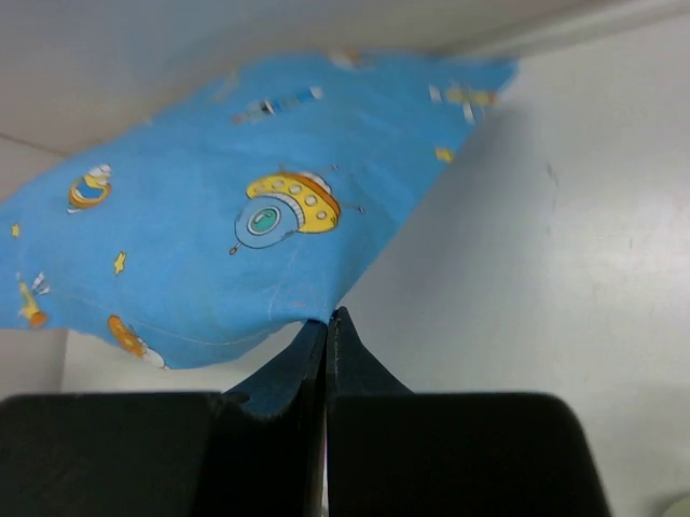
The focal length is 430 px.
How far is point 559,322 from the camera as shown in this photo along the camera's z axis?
1.148ft

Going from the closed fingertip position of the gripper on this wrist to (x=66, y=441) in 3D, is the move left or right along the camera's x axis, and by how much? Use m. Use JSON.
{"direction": "left", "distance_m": 0.016}

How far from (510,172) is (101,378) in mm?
710

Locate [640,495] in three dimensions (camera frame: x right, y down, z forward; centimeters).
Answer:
(21.3, 17.0, 30.5)

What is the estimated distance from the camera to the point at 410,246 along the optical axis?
0.434 metres

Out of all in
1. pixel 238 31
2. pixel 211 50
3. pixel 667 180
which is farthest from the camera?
pixel 211 50

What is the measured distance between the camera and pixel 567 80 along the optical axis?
377mm

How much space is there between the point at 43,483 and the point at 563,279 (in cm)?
38.1

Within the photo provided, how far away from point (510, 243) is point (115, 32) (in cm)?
46.1

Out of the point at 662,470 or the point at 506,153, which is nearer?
the point at 662,470

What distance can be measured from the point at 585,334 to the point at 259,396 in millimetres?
337

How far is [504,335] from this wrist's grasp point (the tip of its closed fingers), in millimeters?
268

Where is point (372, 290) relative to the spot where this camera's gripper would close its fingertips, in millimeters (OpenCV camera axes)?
(32, 11, 300)

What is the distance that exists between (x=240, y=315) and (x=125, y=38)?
17.56 inches

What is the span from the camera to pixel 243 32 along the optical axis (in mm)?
439

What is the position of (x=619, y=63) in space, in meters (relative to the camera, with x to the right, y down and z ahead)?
(0.230, -0.168, 0.356)

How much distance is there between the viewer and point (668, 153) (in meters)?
0.327

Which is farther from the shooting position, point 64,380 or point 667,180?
point 64,380

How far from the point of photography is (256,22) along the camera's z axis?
1.382 feet

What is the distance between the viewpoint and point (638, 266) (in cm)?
32.6

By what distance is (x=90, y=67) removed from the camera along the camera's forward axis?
20.38 inches

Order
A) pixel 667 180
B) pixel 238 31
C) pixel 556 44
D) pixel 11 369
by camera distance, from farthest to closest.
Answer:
pixel 11 369 → pixel 238 31 → pixel 556 44 → pixel 667 180

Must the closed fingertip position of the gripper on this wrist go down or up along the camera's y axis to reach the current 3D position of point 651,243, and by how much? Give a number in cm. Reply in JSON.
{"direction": "up", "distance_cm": 3.3}

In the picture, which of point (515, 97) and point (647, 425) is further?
point (515, 97)

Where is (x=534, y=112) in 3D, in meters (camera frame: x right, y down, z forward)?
(0.172, -0.137, 0.388)

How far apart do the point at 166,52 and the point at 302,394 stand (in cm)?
51.8

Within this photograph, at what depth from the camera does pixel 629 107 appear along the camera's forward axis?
0.347 m
